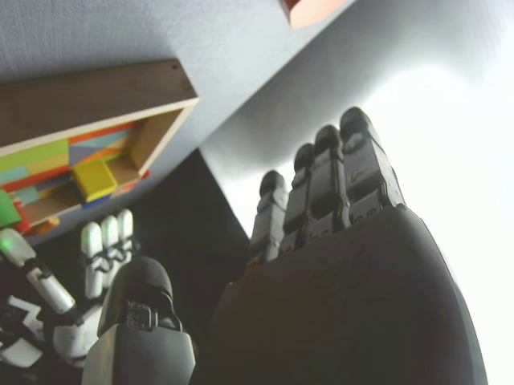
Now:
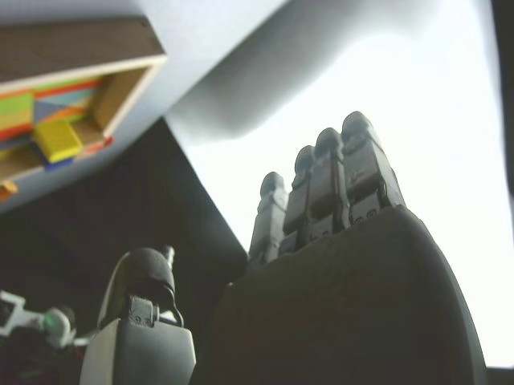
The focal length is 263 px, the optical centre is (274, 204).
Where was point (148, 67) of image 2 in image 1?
[181, 110]
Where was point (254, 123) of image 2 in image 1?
[286, 153]
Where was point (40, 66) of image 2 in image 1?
[68, 117]
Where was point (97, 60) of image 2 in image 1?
[127, 107]
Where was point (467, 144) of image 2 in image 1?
out of view
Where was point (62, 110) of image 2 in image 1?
[99, 151]
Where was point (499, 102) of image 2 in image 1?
out of view
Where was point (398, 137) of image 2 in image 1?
[446, 164]
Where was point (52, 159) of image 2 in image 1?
[89, 199]
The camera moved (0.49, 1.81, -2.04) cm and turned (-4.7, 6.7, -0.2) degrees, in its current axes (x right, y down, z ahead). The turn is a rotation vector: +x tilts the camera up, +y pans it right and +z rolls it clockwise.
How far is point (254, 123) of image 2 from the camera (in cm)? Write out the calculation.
In image 1: (286, 153)
Lens distortion: small
Corrected for the turn = (286, 153) rotated by (4.7, -6.7, 0.2) degrees = (255, 130)
Shift in y = 130 − 123 = 7 px, too small to triangulate
Depth ≈ 53.7 cm
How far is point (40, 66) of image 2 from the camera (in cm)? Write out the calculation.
In image 1: (68, 117)
Lens distortion: too large to triangulate
Depth ≈ 13.5 cm
